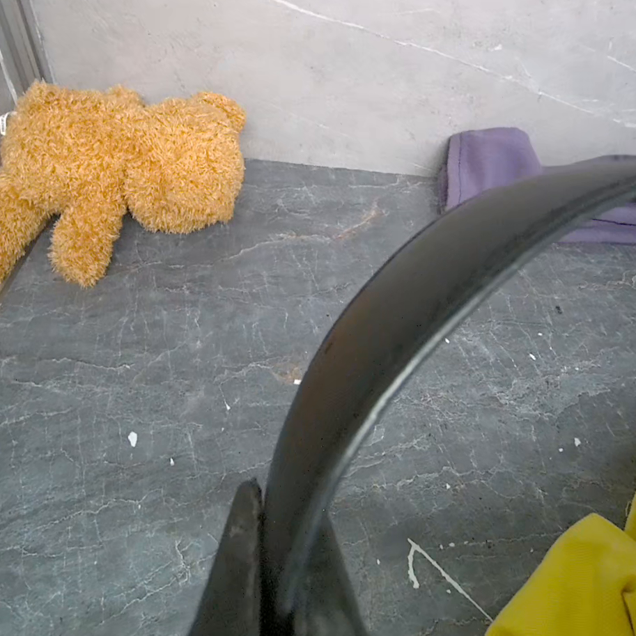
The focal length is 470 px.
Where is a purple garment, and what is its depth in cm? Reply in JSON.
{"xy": [491, 157], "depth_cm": 49.9}
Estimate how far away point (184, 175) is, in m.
0.398
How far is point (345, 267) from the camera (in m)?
0.458
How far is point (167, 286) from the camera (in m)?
0.434
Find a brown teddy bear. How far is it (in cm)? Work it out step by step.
Position in the image: (101, 157)
Opposite edges: (85, 286), (96, 90)
Size in pixels = sqrt((96 - 85)^2 + (286 - 90)^2) = 196 px
Real size ≈ 16.6 cm
Distance = focal length * real size / size in pixels = 470 * 16.6 / 196 = 39.8 cm
